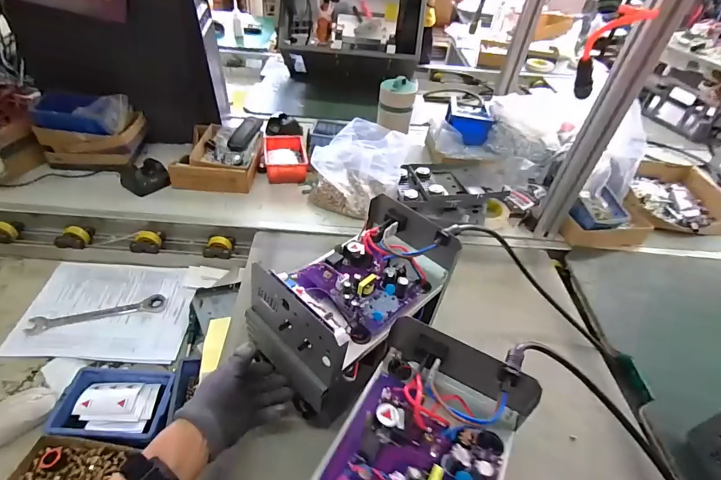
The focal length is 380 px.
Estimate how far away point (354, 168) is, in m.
0.722
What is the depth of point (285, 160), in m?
0.900
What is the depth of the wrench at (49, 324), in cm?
68.8
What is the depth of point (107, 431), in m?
0.529
